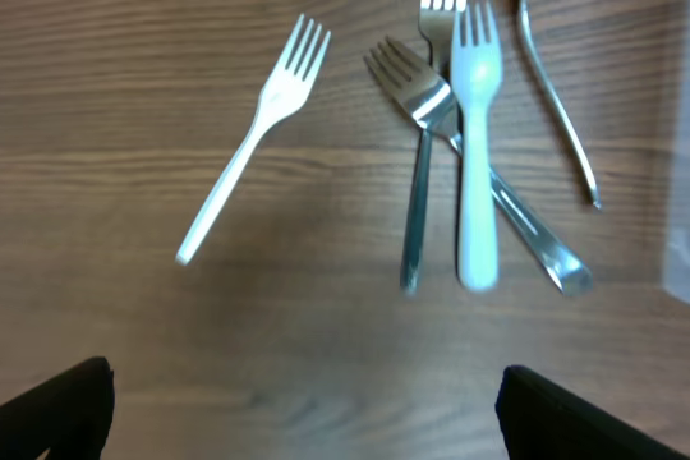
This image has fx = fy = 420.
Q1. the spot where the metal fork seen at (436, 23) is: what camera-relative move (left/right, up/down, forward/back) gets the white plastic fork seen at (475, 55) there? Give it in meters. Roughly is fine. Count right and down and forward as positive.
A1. -0.01, -0.03, 0.02

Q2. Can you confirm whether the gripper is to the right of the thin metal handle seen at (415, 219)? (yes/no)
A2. No

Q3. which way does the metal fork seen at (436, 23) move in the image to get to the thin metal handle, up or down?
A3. down

